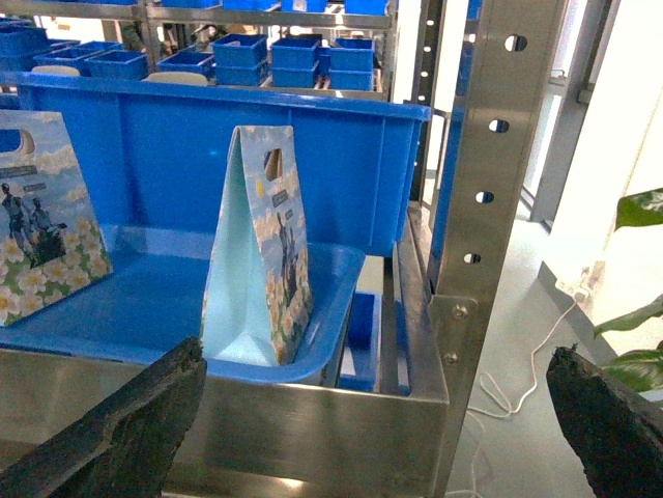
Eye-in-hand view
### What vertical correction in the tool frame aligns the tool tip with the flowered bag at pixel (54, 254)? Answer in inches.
3.9 inches down

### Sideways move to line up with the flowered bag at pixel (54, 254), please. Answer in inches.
9.8 inches to the left

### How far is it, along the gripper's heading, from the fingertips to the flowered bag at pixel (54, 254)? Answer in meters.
0.218 meters

